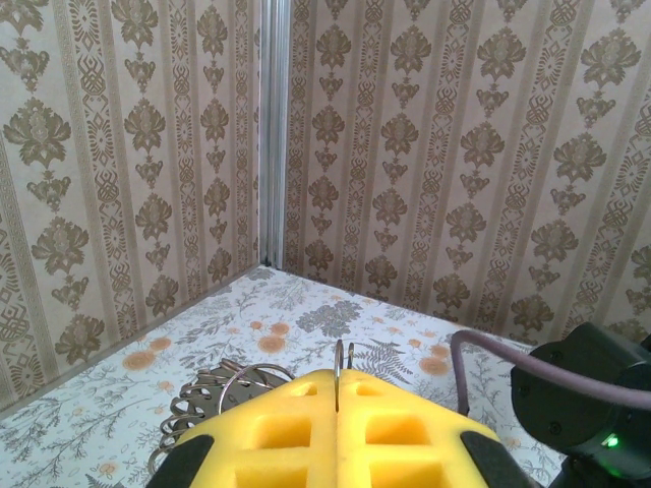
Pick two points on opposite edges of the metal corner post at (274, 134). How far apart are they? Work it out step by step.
Physical span ~ 5.3 cm
Edges: (259, 134), (286, 134)
Span in pixels = 286 - 259 = 27 px
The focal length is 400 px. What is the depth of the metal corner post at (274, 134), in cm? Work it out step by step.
Depth = focal length * physical span / span in pixels = 400 * 5.3 / 27 = 78.5 cm
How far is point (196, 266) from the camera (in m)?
0.716
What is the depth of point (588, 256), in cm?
62.5
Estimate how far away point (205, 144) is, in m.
0.668
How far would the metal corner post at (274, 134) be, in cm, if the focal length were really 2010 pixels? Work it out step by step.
Depth = focal length * physical span / span in pixels = 2010 * 5.3 / 27 = 394.6 cm
